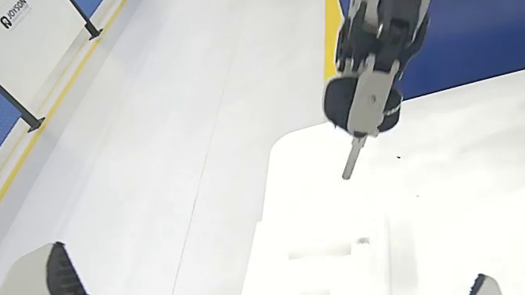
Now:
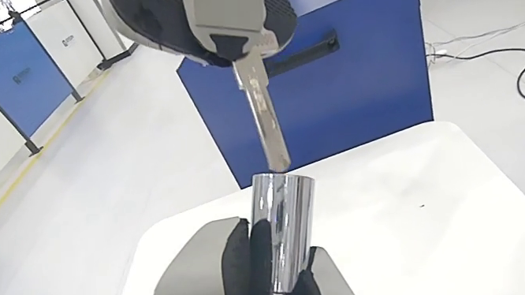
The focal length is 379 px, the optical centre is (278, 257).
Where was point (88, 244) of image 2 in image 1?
[164, 140]
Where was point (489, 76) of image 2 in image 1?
out of view
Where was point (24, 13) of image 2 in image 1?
out of view
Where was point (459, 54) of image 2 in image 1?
out of view
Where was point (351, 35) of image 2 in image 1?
out of view
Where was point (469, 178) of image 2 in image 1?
out of view
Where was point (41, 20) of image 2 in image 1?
out of view
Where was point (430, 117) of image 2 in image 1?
out of view
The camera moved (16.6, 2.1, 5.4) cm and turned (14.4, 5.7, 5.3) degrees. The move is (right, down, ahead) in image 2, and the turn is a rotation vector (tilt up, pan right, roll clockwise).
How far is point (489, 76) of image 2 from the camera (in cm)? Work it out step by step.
Match in image 1: out of view, so can't triangulate
Depth by eye ~ 183.9 cm
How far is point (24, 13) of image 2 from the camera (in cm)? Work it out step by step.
Match in image 1: out of view, so can't triangulate
Depth by eye ~ 444.9 cm
